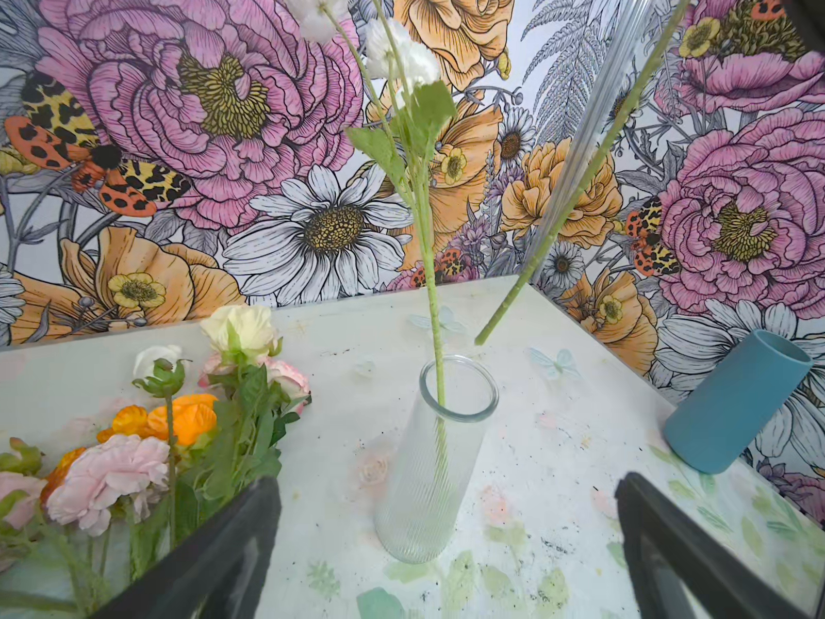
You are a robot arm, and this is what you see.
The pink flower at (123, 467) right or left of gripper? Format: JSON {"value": "left"}
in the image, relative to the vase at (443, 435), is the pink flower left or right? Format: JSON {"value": "left"}
